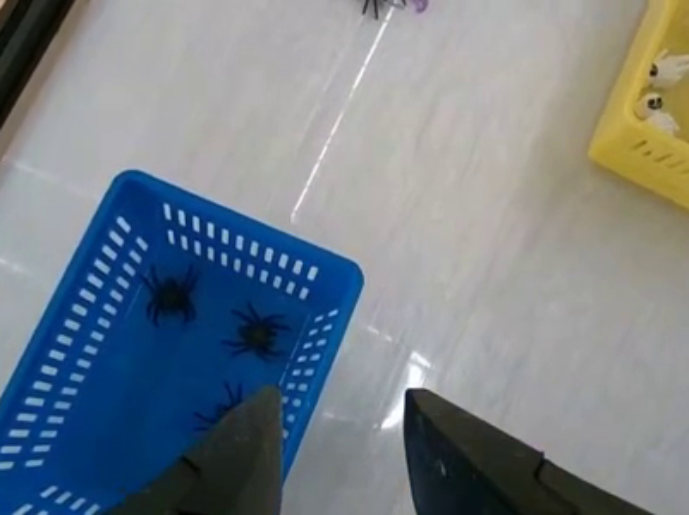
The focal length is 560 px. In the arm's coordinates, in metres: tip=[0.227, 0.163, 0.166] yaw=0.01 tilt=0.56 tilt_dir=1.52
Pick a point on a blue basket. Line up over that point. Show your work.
Blue basket: pixel (124, 385)
Where the gripper would land: (311, 421)
Offset right in the image ≈ -0.088 m
Offset up in the image ≈ 0.019 m
Image right, in the arm's axes = (cos(yaw), sin(yaw)) = (cos(0.01), sin(0.01)) = (1.000, 0.010)
Image up, in the arm's axes = (-sin(yaw), cos(yaw)) = (-0.010, 1.000)
Move = offset right × image right + offset up × image up = -0.088 × (1.000, 0.010) + 0.019 × (-0.010, 1.000) = (-0.088, 0.018) m
Goal = tip + move = (0.227, 0.163) + (-0.088, 0.018) = (0.139, 0.181) m
Length of the move = √((-0.088)² + 0.018²) = 0.090 m
Lined up before the move (within 0.02 m)? 0.090 ≥ 0.02, so no
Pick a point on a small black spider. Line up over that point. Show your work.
Small black spider: pixel (170, 302)
Where the gripper would land: (311, 421)
Offset right in the image ≈ -0.066 m
Offset up in the image ≈ 0.060 m
Image right, in the arm's axes = (cos(yaw), sin(yaw)) = (cos(0.01), sin(0.01)) = (1.000, 0.010)
Image up, in the arm's axes = (-sin(yaw), cos(yaw)) = (-0.010, 1.000)
Move = offset right × image right + offset up × image up = -0.066 × (1.000, 0.010) + 0.060 × (-0.010, 1.000) = (-0.067, 0.059) m
Goal = tip + move = (0.227, 0.163) + (-0.067, 0.059) = (0.160, 0.222) m
Length of the move = √((-0.067)² + 0.059²) = 0.089 m
Lined up before the move (within 0.02 m)? 0.089 ≥ 0.02, so no
